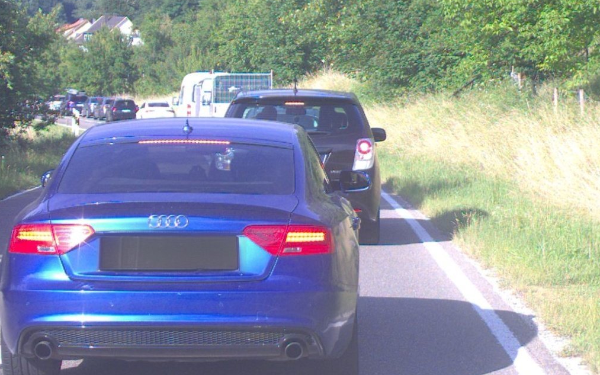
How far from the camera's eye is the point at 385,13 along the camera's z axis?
7882cm

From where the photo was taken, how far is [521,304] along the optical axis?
49.6 ft

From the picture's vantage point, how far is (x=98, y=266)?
9571 millimetres

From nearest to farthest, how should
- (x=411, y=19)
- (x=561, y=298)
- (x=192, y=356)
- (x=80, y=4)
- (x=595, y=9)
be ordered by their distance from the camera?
(x=192, y=356) < (x=561, y=298) < (x=595, y=9) < (x=80, y=4) < (x=411, y=19)

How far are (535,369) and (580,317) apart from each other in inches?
93.2

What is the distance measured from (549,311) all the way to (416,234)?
320 inches

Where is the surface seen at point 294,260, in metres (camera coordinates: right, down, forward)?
(-0.03, 0.35, 9.65)

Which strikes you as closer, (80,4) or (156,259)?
(156,259)

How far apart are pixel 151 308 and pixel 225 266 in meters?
0.42

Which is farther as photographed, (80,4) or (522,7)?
(80,4)

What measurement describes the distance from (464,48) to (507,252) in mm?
42105

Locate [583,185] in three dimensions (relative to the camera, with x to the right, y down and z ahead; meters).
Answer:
(3.50, -0.03, 25.03)

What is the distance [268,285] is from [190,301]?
41 cm

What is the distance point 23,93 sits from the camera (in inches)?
1860

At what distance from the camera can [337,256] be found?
9.64 meters

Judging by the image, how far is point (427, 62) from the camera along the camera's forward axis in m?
72.8

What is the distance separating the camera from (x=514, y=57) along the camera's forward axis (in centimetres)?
6065

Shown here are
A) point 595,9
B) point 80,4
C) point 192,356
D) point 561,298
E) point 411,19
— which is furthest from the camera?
point 411,19

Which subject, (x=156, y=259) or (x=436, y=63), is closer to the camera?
(x=156, y=259)

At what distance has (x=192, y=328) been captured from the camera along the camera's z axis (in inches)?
372

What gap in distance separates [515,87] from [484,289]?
4093cm

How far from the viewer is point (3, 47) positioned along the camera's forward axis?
158 feet

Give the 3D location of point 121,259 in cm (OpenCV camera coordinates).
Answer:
(-81, 32, 927)
